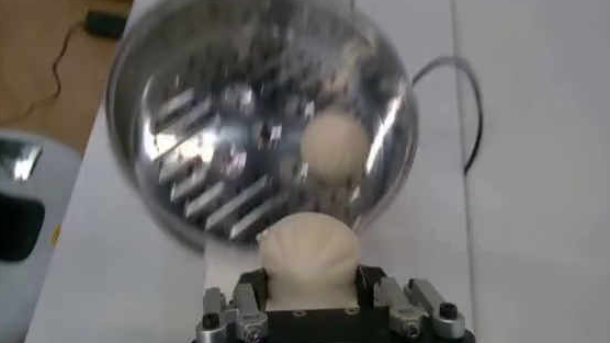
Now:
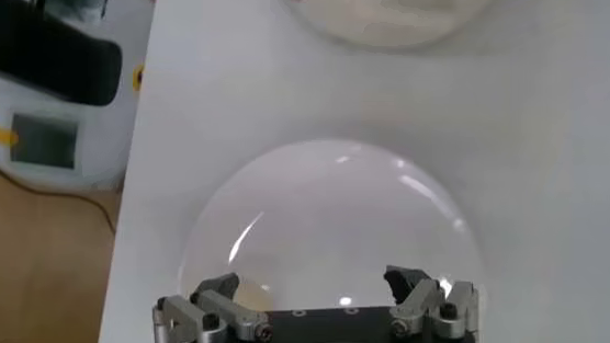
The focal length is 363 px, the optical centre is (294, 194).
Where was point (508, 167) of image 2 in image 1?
out of view
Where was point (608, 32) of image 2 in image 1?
[428, 247]
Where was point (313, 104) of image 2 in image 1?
[191, 318]
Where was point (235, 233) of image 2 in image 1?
out of view
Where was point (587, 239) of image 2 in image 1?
out of view
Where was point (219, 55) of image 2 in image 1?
[110, 276]
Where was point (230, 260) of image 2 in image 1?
out of view
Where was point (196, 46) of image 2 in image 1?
[90, 269]
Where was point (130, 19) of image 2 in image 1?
[57, 176]
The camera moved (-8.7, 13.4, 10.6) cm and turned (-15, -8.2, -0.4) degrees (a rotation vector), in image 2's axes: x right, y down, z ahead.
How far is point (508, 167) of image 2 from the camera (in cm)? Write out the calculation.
Match in image 1: out of view, so can't triangulate
Depth ≈ 41.3 cm
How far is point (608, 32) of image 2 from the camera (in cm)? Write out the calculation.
Match in image 1: (428, 247)
Lens distortion: small
Without the rotation = (428, 247) rotated by (15, 8.2, 0.4) degrees = (490, 153)
Shift in y = 153 - 32 = 121 px
Pixels from centre = 153 - 194 = -41 px
Depth = (focal length * move down - pixels from centre * move ahead) / shift = (363 * 13.4 - (-41) * 10.6) / 121 = (4864.2 - (-434.6)) / 121 = 5298.8 / 121 = 43.8 cm
